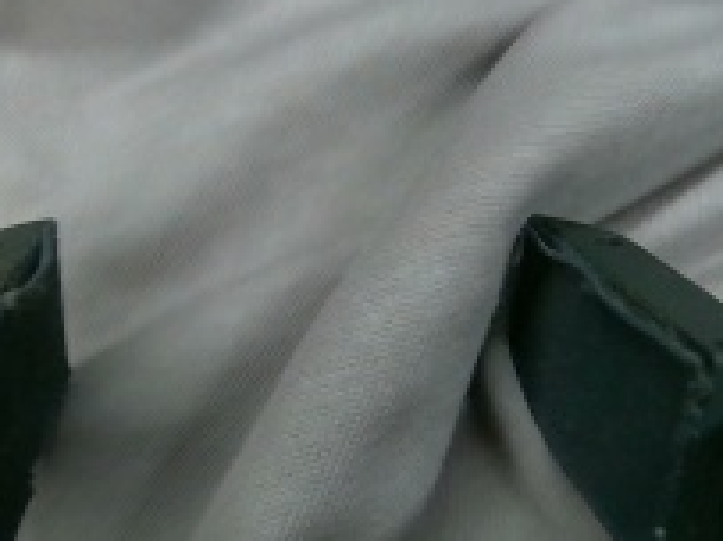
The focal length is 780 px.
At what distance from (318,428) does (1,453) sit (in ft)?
0.120

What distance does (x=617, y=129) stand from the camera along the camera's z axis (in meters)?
0.111

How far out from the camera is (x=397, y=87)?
0.433 ft

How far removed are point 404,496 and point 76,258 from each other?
2.27 inches

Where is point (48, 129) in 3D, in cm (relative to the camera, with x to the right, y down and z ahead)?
(-5.5, -2.5, 13.0)

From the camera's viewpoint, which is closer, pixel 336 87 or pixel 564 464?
pixel 564 464

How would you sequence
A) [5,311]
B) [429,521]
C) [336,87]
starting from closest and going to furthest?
[5,311] < [429,521] < [336,87]

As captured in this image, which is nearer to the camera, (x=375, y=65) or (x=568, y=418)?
(x=568, y=418)

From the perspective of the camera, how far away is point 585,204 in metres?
0.113

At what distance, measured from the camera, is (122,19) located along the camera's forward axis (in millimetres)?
141

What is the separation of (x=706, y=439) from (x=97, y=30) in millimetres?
119

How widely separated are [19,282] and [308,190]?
0.051 meters

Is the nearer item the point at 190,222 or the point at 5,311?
the point at 5,311

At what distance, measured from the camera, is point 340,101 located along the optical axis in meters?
0.130

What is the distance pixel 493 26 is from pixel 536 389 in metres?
0.065

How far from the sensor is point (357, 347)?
96mm

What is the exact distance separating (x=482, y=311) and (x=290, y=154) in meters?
0.043

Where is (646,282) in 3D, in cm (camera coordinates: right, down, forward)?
(3.1, 0.1, 9.2)

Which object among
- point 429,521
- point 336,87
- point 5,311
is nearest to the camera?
point 5,311

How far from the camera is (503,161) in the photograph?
10.6 cm

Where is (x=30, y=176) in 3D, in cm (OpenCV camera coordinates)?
(-5.5, -1.6, 12.2)

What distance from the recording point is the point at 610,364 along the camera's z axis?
3.59 inches

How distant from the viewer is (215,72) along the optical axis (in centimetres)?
13.6
